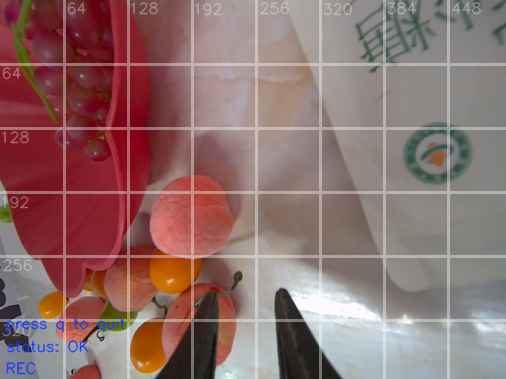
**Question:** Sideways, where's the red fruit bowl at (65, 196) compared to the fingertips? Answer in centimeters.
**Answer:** left: 18.1

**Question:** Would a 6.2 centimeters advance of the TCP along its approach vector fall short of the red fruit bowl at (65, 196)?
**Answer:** yes

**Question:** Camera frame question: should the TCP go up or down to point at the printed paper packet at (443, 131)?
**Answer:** up

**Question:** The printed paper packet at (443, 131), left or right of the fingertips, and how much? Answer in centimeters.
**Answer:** right: 6.2

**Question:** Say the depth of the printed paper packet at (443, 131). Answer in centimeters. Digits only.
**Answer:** 6.5

